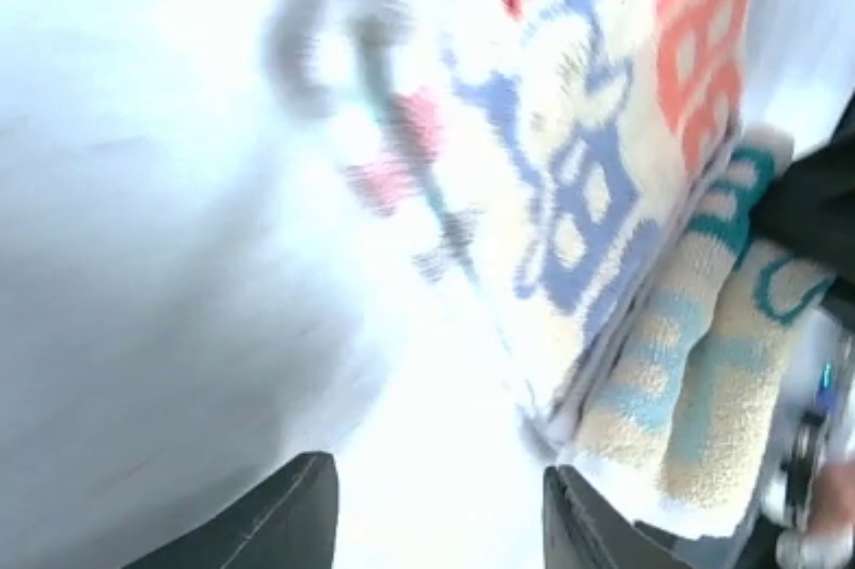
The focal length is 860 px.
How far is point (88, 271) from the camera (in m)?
0.108
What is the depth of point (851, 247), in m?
0.248
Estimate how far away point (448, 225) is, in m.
0.174
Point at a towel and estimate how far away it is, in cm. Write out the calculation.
Position in the image: (670, 445)
Endpoints: (645, 301), (789, 358)
Apparent size = √((789 − 645)² + (358 − 301)²) = 155 px
True size ≈ 4.9 cm
Distance from the camera = focal length × true size ÷ apparent size = 860 × 4.9 ÷ 155 = 27.2 cm
